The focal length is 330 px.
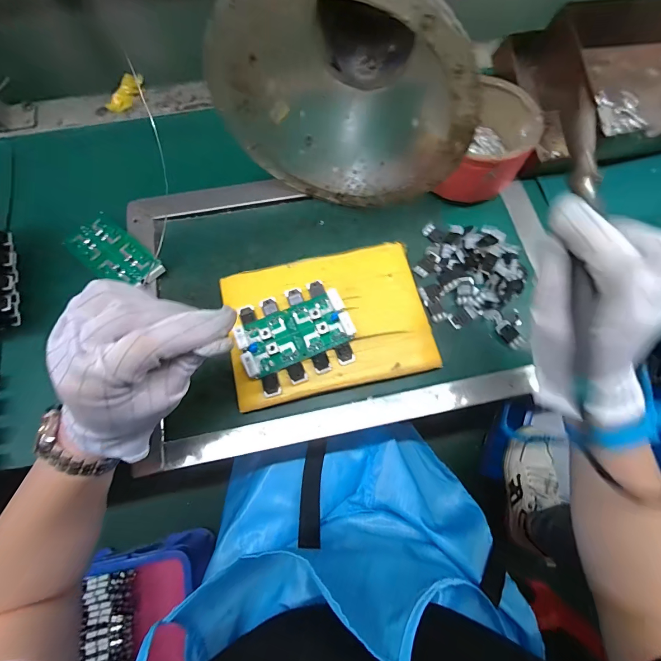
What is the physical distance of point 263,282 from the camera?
34.3cm

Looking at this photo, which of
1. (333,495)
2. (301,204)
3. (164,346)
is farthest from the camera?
(333,495)

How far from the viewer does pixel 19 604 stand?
0.250 meters

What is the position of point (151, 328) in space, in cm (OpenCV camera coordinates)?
(-10.2, -0.1, 18.9)

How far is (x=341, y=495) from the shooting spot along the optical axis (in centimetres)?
43.6

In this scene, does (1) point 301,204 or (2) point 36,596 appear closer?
(2) point 36,596

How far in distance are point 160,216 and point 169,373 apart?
255 mm

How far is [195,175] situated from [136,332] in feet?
1.441

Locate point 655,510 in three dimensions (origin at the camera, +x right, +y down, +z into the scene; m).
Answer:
(0.242, 0.134, 0.247)

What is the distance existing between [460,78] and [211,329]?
0.232 meters

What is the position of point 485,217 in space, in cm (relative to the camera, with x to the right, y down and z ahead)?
(17.7, -12.9, 37.9)

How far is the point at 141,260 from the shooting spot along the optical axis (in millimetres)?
346

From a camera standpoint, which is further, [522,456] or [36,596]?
[522,456]

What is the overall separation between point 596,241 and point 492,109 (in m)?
0.268

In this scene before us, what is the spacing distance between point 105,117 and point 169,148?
0.076m

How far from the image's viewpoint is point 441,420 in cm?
97.9

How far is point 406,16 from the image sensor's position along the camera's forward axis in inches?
7.62

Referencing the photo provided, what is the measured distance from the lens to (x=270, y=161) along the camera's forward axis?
0.348 metres

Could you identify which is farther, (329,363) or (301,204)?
(301,204)

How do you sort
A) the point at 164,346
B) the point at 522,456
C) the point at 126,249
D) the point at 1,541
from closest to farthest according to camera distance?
1. the point at 164,346
2. the point at 1,541
3. the point at 126,249
4. the point at 522,456

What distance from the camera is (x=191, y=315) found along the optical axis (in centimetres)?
20.0

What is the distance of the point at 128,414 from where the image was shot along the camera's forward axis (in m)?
0.203

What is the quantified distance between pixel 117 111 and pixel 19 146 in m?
0.125
